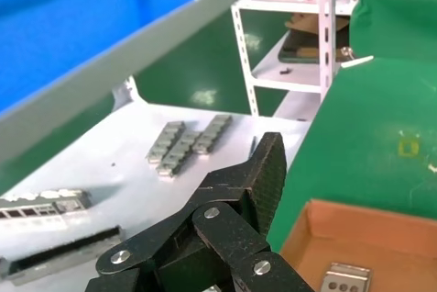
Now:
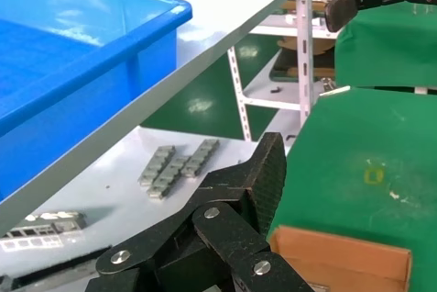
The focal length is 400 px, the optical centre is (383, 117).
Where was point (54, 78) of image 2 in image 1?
out of view
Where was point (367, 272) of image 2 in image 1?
[413, 252]
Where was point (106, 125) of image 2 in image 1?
[110, 54]
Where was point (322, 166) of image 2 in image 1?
[350, 138]
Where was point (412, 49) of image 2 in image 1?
[431, 23]
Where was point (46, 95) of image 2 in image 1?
out of view
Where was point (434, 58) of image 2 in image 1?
out of view
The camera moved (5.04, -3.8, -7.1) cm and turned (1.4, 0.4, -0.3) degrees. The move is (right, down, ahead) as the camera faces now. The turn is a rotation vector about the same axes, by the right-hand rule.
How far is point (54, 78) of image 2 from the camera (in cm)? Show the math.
Same point in image 1: out of view, so can't triangulate
Depth by eye: about 25.5 cm
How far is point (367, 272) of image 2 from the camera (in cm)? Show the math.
Same point in image 1: (413, 252)
Lens distortion: small
Without the rotation = (413, 252) rotated by (-1.4, -0.4, 0.3) degrees = (410, 263)
Disparity in x = 410 - 367 = 43 px
Pixels from centre = 410 - 383 = 27 px
Depth = (focal length * move right - pixels from centre * move ahead) / disparity = (400 * 5.04 - 27 * (-7.1)) / 43 = (2016 - (-191.7)) / 43 = 2207.7 / 43 = 51.3 cm
